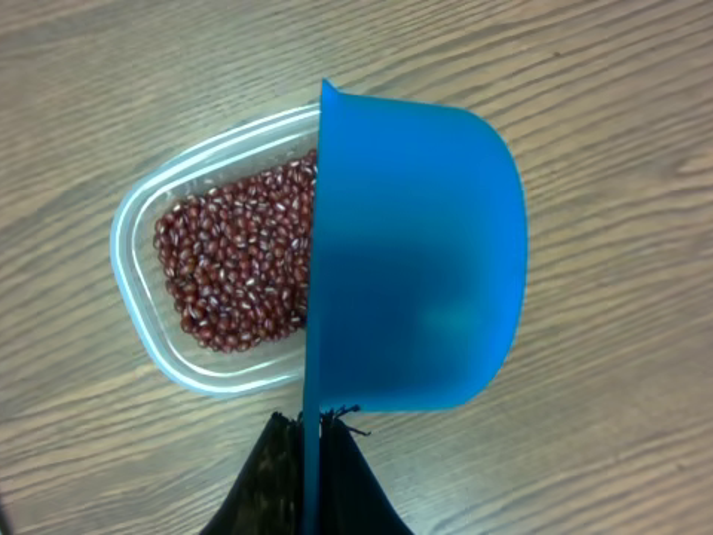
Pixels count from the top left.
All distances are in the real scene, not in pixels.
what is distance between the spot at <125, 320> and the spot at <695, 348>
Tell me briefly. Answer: Close to 36.5 cm.
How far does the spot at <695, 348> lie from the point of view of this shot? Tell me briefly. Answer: About 32.8 cm.
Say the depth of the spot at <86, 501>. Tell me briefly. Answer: About 29.2 cm.
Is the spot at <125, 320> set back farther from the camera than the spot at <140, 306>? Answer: yes
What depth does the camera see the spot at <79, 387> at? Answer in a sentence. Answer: Its depth is about 28.7 cm.
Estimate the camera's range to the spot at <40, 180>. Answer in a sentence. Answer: Its depth is about 27.6 cm.
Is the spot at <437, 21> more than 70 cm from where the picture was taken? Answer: no
